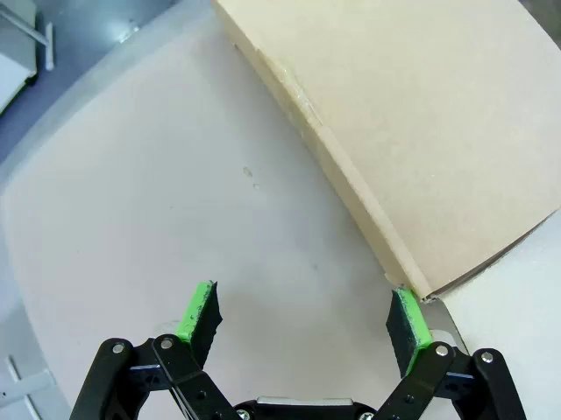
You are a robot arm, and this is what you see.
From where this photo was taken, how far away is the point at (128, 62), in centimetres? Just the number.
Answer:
28.5
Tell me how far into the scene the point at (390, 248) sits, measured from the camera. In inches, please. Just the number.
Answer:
5.0
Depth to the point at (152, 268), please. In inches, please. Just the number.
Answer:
10.1
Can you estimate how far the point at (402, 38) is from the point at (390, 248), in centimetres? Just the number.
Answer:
10.1
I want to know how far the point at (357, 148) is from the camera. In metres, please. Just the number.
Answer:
0.132
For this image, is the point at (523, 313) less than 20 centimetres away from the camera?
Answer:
yep
